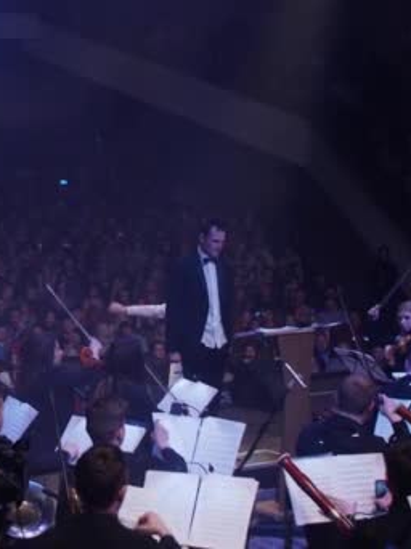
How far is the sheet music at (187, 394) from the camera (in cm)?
710.4
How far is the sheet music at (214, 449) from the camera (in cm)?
581.6
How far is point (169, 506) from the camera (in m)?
4.844
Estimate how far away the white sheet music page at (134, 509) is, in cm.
489.6
